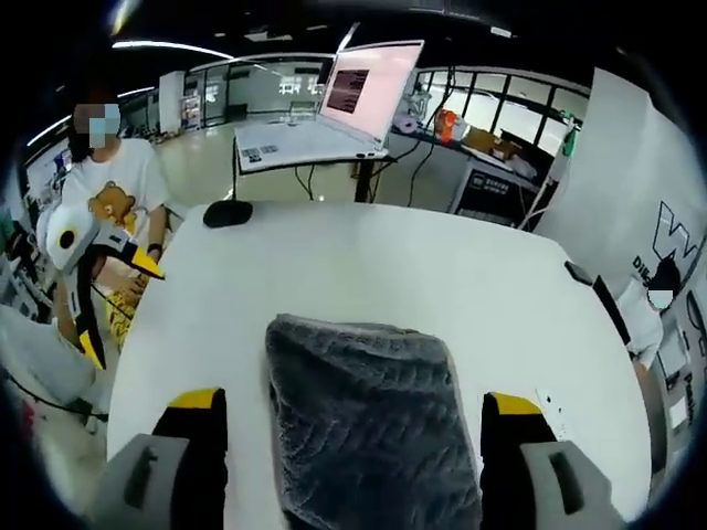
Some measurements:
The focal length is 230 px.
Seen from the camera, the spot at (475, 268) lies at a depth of 39.8 centimeters.
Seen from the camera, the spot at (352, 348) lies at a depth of 18.8 centimeters.
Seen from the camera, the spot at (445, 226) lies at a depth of 48.7 centimeters.
